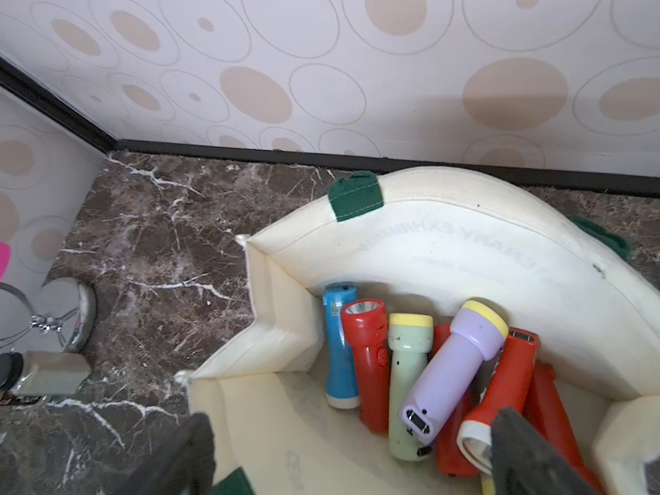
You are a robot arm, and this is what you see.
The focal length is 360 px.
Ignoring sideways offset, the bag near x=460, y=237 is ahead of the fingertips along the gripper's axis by 18.4 cm.
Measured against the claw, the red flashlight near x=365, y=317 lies right.
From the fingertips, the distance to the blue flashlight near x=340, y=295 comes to 27.9 cm.
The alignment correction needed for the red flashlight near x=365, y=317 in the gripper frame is 1.1 cm to the right and 13.3 cm down.
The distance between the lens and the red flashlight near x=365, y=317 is 33.6 cm.
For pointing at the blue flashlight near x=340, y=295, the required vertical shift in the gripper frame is down.
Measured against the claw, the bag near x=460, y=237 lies right.
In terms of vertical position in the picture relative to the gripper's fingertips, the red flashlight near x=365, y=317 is further up.
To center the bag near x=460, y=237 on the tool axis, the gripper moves 8.3 cm to the right and 4.3 cm down.
